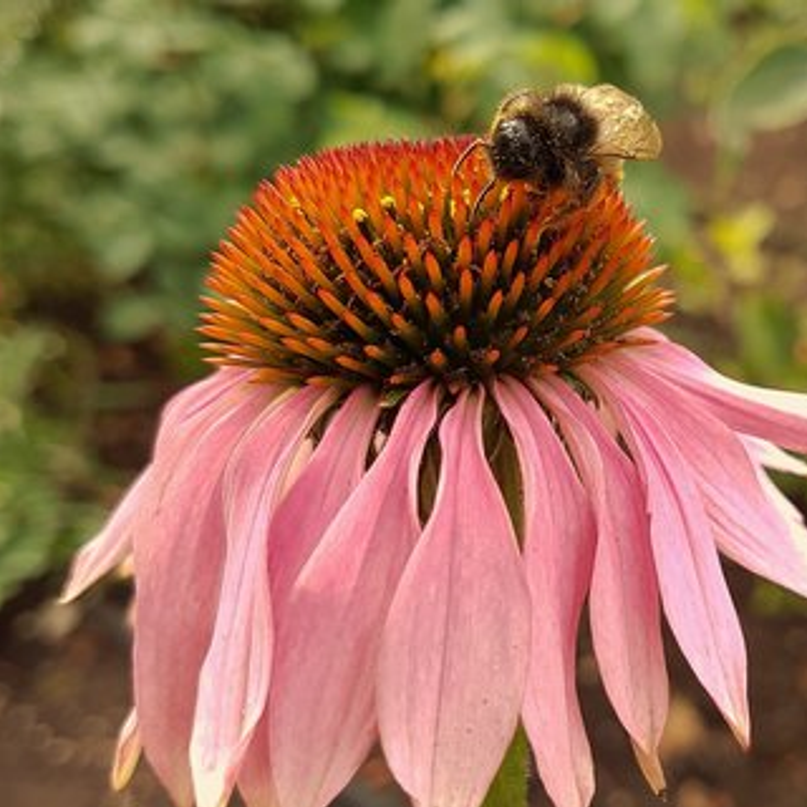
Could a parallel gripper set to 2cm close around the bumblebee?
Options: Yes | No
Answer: Yes
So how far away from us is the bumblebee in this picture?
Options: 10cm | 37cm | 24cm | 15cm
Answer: 15cm
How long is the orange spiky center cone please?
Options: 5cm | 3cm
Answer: 3cm
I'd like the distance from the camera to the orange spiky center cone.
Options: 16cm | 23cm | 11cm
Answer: 16cm
